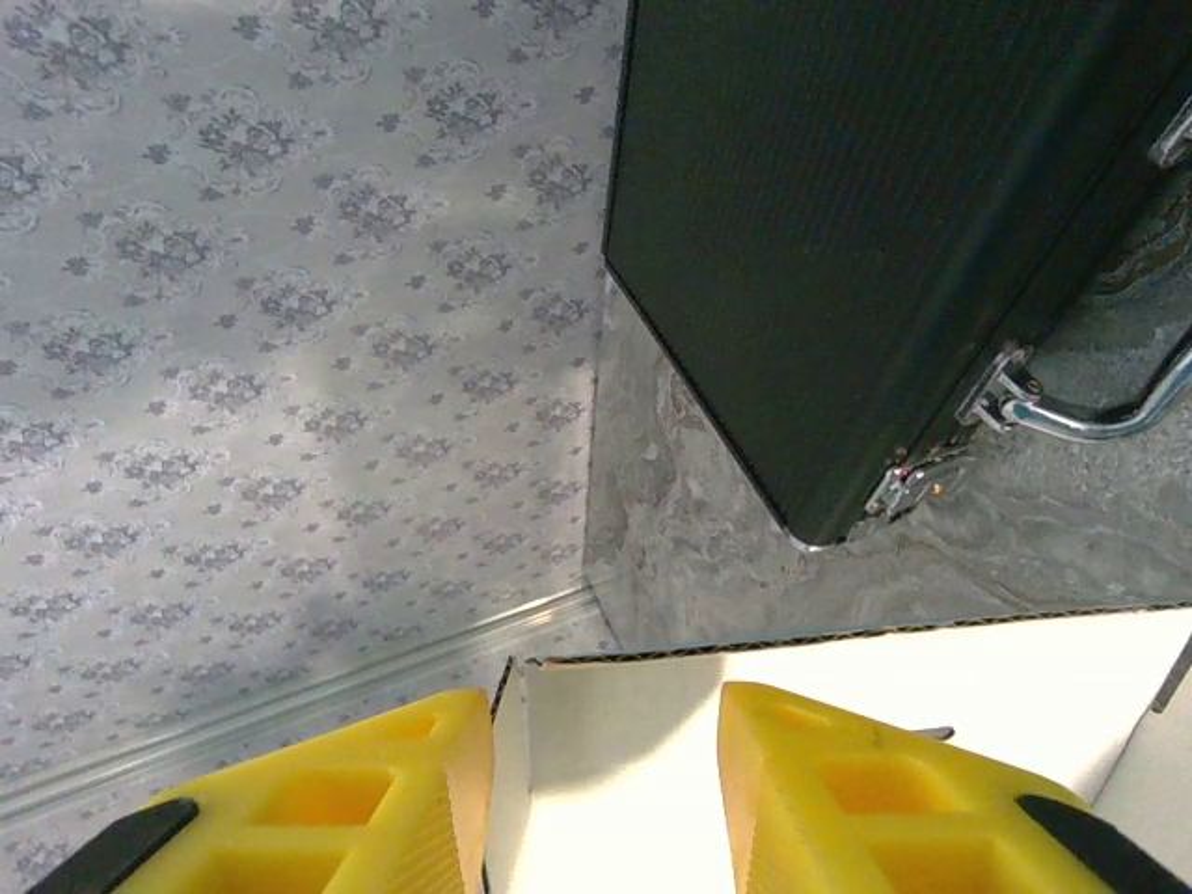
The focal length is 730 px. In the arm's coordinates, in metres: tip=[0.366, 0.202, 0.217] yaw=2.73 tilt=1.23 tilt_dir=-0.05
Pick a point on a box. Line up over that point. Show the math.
Box: at (820, 680)
Where the gripper would land: right of the picture
Gap right in the picture ≈ -0.004 m
Gap up in the picture ≈ -0.024 m
Picture right, in the arm's axes = (cos(yaw), sin(yaw)) = (cos(2.73), sin(2.73)) = (-0.916, 0.400)
Picture up, in the arm's axes = (-sin(yaw), cos(yaw)) = (-0.400, -0.916)
Move = gap right × picture right + gap up × picture up = -0.004 × (-0.916, 0.400) + (-0.024) × (-0.400, -0.916) = (0.013, 0.020) m
Target = tip + move = (0.366, 0.202) + (0.013, 0.020) = (0.379, 0.222) m
Length of the move = √(0.013² + 0.020²) = 0.024 m
Already lined up (within 0.02 m)? 0.024 ≥ 0.02, so no
